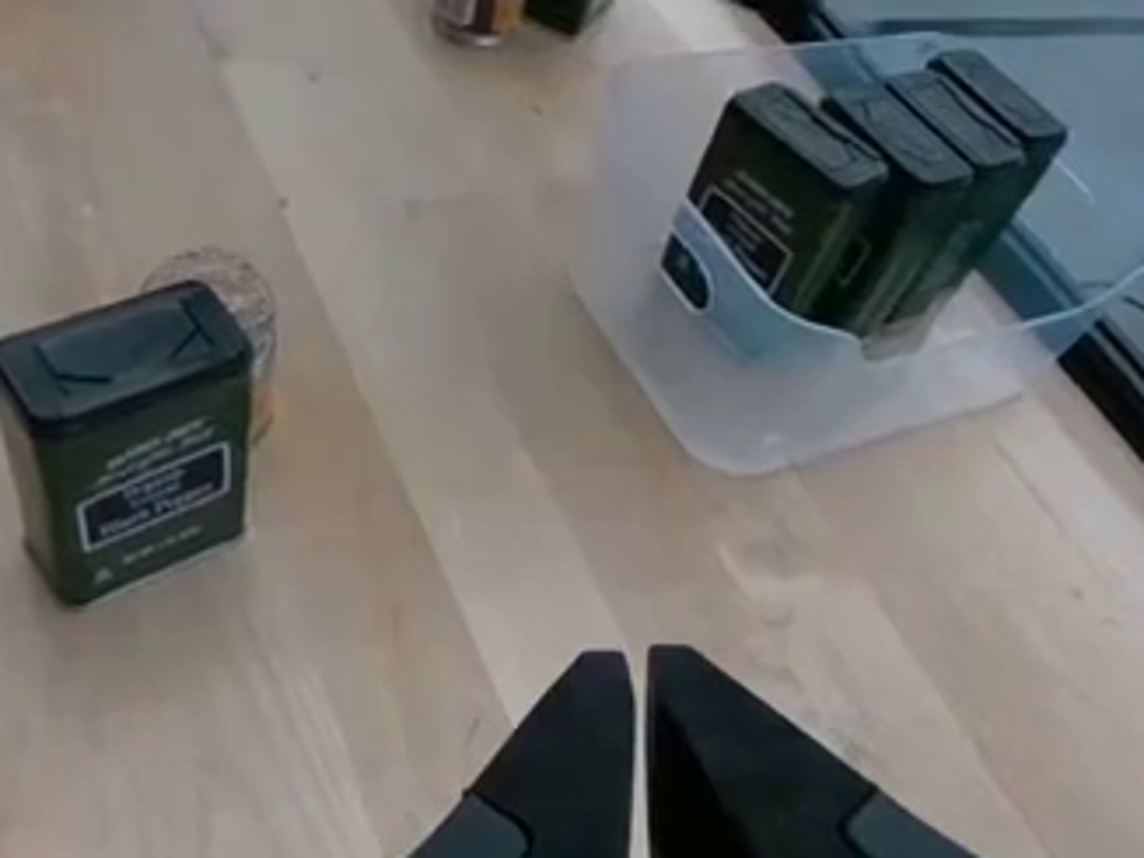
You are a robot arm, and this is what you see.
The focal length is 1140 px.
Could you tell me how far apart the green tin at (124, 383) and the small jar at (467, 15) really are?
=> 33.1 centimetres
